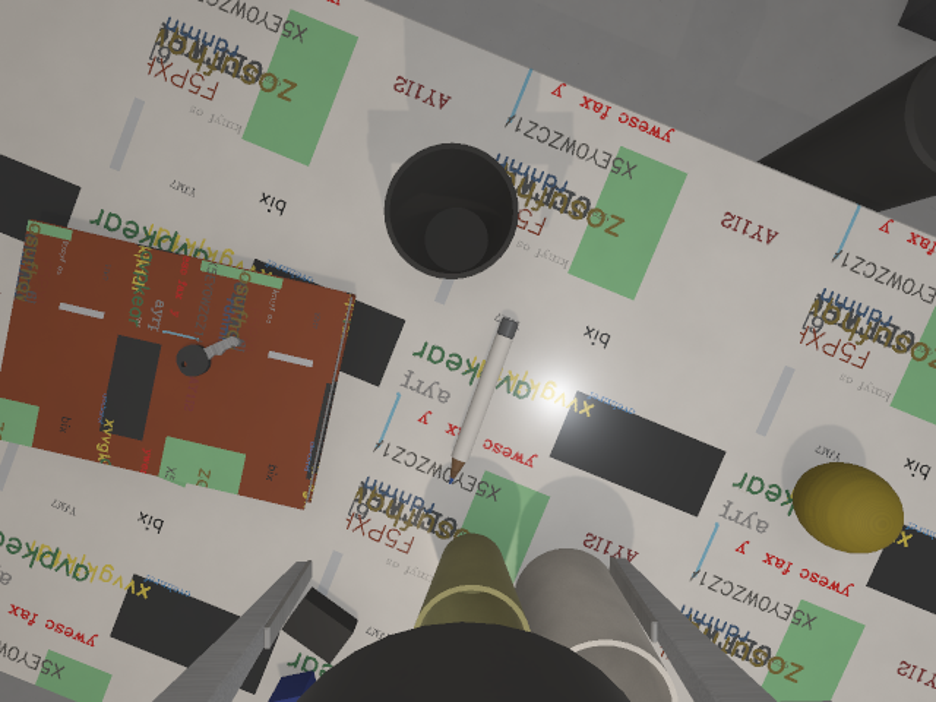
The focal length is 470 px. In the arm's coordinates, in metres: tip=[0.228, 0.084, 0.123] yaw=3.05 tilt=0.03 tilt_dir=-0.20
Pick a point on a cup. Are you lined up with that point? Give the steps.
Cup: at (473, 572)
Going straight down, the gripper lands at: (468, 425)
Gap right in the image: about 0.004 m
Gap up in the image: about -0.073 m
Image right, in the arm's axes = (cos(yaw), sin(yaw)) = (cos(3.05), sin(3.05)) = (-0.996, 0.091)
Image up, in the arm's axes = (-sin(yaw), cos(yaw)) = (-0.091, -0.996)
Move = gap right * image right + gap up * image up = 0.004 * (-0.996, 0.091) + (-0.073) * (-0.091, -0.996) = (0.003, 0.073) m
New position = tip + move = (0.228, 0.084) + (0.003, 0.073) = (0.231, 0.157) m
Distance to move = sqrt(0.003^2 + 0.073^2) = 0.073 m
Lined up (within 0.02 m)? 0.073 >= 0.02, so no
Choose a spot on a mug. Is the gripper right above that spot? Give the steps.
Mug: at (593, 616)
Going straight down, the gripper lands at: (468, 425)
Gap right in the image: about 0.069 m
Gap up in the image: about -0.092 m
Image right, in the arm's axes = (cos(yaw), sin(yaw)) = (cos(3.05), sin(3.05)) = (-0.996, 0.091)
Image up, in the arm's axes = (-sin(yaw), cos(yaw)) = (-0.091, -0.996)
Move = gap right * image right + gap up * image up = 0.069 * (-0.996, 0.091) + (-0.092) * (-0.091, -0.996) = (-0.060, 0.098) m
New position = tip + move = (0.228, 0.084) + (-0.060, 0.098) = (0.168, 0.182) m
Distance to move = sqrt((-0.060)^2 + 0.098^2) = 0.115 m
Lined up (within 0.02 m)? 0.115 >= 0.02, so no
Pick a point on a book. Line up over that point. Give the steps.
Book: at (130, 382)
Going straight down, the gripper lands at: (468, 425)
Gap right in the image: about -0.231 m
Gap up in the image: about 0.031 m
Image right, in the arm's axes = (cos(yaw), sin(yaw)) = (cos(3.05), sin(3.05)) = (-0.996, 0.091)
Image up, in the arm's axes = (-sin(yaw), cos(yaw)) = (-0.091, -0.996)
Move = gap right * image right + gap up * image up = -0.231 * (-0.996, 0.091) + 0.031 * (-0.091, -0.996) = (0.227, -0.052) m
New position = tip + move = (0.228, 0.084) + (0.227, -0.052) = (0.455, 0.032) m
Distance to move = sqrt(0.227^2 + (-0.052)^2) = 0.233 m
Already lined up (within 0.02 m)? 0.233 >= 0.02, so no
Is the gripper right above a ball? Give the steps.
Ball: at (848, 508)
Going straight down, the gripper lands at: (468, 425)
Gap right in the image: about 0.231 m
Gap up in the image: about -0.043 m
Image right, in the arm's axes = (cos(yaw), sin(yaw)) = (cos(3.05), sin(3.05)) = (-0.996, 0.091)
Image up, in the arm's axes = (-sin(yaw), cos(yaw)) = (-0.091, -0.996)
Move = gap right * image right + gap up * image up = 0.231 * (-0.996, 0.091) + (-0.043) * (-0.091, -0.996) = (-0.226, 0.064) m
New position = tip + move = (0.228, 0.084) + (-0.226, 0.064) = (0.002, 0.148) m
Distance to move = sqrt((-0.226)^2 + 0.064^2) = 0.235 m
Lined up (within 0.02 m)? 0.235 >= 0.02, so no
